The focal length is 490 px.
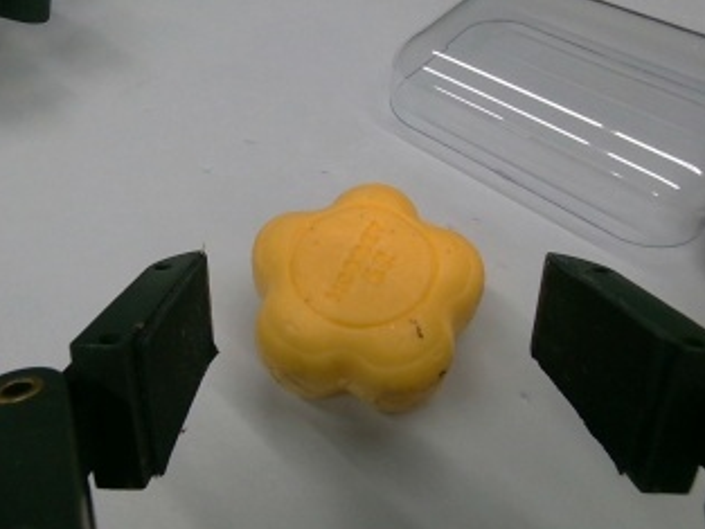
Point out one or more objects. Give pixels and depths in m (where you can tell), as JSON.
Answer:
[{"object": "clear plastic lid", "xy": [584, 106]}, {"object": "orange flower-shaped soap", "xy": [366, 293], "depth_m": 0.123}]

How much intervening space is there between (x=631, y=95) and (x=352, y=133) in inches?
4.78

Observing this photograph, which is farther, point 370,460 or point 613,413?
point 370,460

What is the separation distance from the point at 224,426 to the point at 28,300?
0.09 metres

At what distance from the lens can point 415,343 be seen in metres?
0.12

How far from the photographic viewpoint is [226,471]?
0.13 meters

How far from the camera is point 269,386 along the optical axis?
14.6 cm

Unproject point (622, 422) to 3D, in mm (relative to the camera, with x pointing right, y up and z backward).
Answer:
(43, -25, -79)

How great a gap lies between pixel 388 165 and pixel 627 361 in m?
0.13

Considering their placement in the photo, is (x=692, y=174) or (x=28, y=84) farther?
(x=28, y=84)

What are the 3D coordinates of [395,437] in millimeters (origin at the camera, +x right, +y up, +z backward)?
(12, -48, -137)

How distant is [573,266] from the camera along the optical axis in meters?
0.09

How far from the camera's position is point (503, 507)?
0.13m

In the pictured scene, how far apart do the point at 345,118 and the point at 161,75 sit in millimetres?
96

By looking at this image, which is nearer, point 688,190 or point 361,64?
point 688,190

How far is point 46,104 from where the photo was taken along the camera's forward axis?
22.1 centimetres

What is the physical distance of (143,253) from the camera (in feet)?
0.57

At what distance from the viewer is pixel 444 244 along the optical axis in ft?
0.43
